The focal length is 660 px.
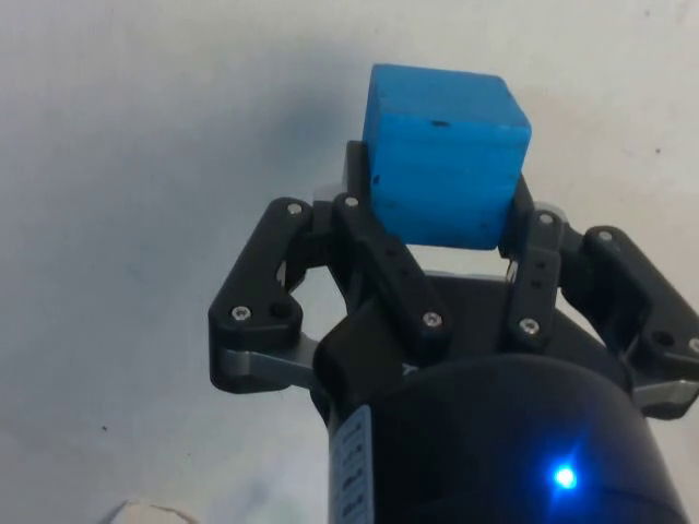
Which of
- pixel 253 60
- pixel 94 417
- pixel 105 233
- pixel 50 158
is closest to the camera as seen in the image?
pixel 253 60

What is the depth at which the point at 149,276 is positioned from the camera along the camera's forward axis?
16.25 inches

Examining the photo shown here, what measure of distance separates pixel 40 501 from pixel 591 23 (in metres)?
0.522

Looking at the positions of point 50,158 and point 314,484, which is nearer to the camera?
point 50,158

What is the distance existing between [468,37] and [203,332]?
0.247m

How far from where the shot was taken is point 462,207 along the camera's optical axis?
7.92 inches

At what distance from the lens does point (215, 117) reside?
0.353 metres

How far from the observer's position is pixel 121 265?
0.407 meters

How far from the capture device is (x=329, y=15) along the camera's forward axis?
325 millimetres

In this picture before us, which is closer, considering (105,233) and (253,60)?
(253,60)

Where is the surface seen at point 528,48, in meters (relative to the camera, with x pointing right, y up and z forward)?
(0.089, 0.114, 0.339)

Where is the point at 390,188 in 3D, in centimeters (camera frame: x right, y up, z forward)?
(1.2, 2.6, 19.8)

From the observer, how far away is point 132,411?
48.2 cm

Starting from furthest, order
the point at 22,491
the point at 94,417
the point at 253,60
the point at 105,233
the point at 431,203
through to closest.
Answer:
the point at 22,491 → the point at 94,417 → the point at 105,233 → the point at 253,60 → the point at 431,203

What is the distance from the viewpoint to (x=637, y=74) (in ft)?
1.151

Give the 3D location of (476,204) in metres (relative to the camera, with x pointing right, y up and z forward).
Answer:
(0.038, 0.021, 0.201)

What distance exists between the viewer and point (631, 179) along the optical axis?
15.28 inches

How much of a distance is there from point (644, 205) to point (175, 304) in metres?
0.295

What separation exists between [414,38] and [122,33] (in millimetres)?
143

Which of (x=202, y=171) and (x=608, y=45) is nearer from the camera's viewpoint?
(x=608, y=45)

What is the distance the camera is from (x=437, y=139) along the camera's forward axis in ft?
0.619

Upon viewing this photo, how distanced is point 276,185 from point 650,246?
234 millimetres

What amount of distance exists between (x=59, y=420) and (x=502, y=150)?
414mm
